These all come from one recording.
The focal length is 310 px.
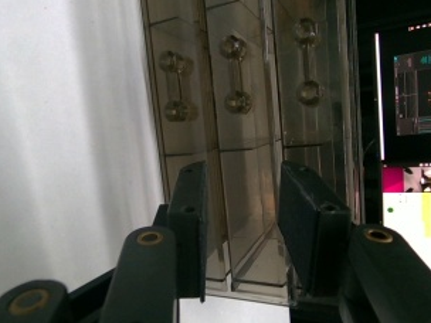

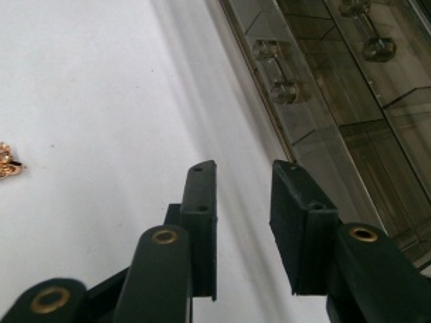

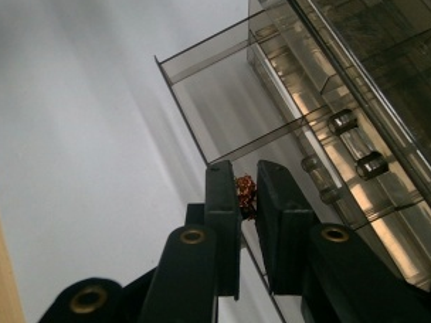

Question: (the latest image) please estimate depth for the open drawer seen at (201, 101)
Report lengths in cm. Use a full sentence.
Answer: The estimated depth of the open drawer seen at (201, 101) from the camera is 25.6 centimetres.

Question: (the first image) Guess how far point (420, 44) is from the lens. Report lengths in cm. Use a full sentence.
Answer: In camera coordinates, point (420, 44) has a depth of 116.4 centimetres.

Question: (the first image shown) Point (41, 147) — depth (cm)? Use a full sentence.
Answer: Point (41, 147) appears at a camera distance of 11.4 centimetres.

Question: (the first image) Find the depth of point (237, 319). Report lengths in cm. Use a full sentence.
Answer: From where the picture was taken, point (237, 319) is about 27.3 centimetres away.

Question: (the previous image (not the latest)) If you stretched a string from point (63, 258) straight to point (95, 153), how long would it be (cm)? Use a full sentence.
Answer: The segment joining point (63, 258) and point (95, 153) has a length of 5.2 centimetres.

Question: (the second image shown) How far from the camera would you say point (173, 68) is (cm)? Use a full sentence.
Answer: The camera depth at point (173, 68) is 19.8 centimetres.

